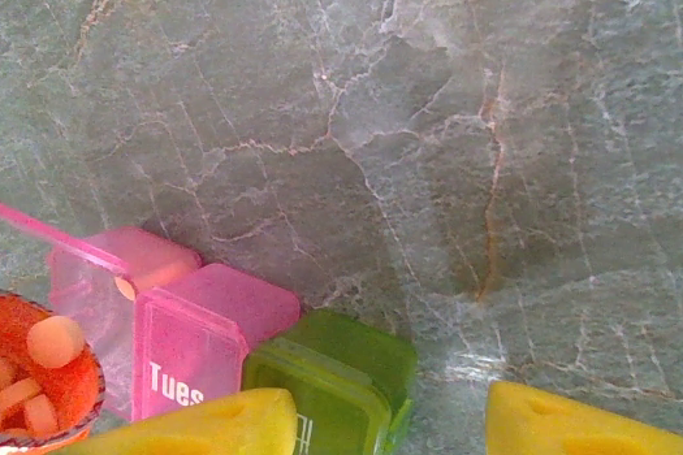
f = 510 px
Swinging the camera left or right would put the small orange pill seen at (56,341) closer to the centre of view. Which is it?
Left.
Dragging the small orange pill seen at (56,341) to the left in the image: toward the centre or away from the centre?
Away from the centre.
